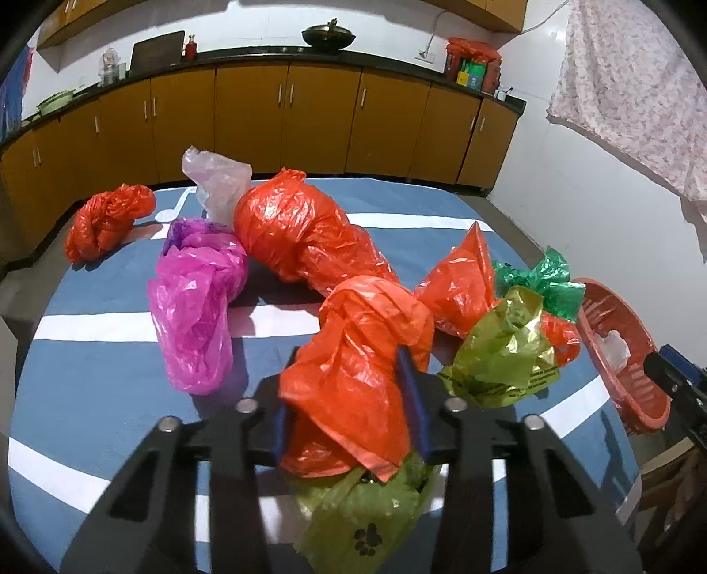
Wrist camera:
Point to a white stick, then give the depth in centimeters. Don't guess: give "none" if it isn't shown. none
how far is it the olive-green paw-print bag near (367, 512) to pixel (381, 457)
Use centimeters. Leave out the unit. Don't guess: give "none" if it isn't shown. 2.8
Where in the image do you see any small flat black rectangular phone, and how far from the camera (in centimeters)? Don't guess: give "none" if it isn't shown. none
which one closer to camera, pixel (411, 311) or the green bag near (544, 283)? Don't guess: give "none" if it isn't shown. pixel (411, 311)
Find a large orange bag and give the pixel. Don't guess: give "none" if it isn't shown. (301, 230)
At which pixel can you see the pink bag, and how far away, in centimeters? Don't guess: give "none" if it isn't shown. (195, 300), 12.2 cm
